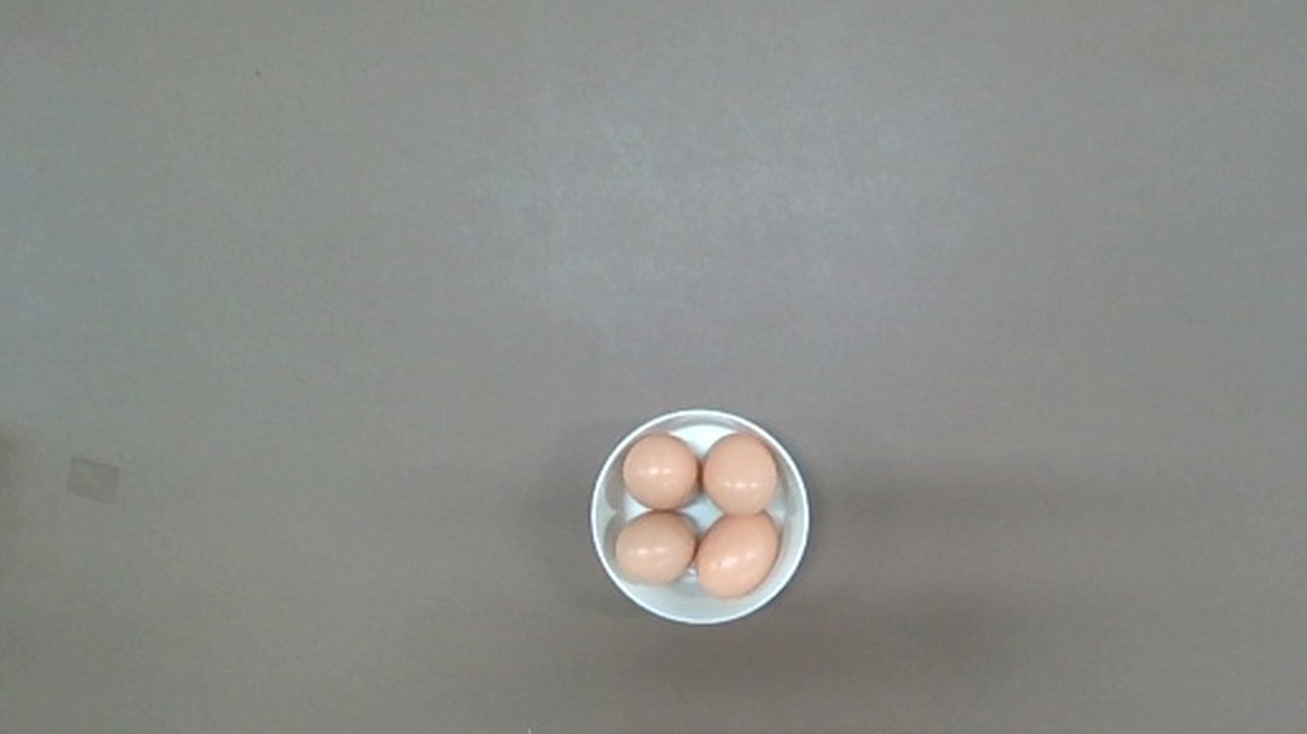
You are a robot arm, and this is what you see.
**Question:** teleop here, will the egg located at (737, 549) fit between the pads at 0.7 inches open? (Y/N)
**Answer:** N.

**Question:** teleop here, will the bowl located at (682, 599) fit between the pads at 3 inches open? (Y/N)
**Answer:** N.

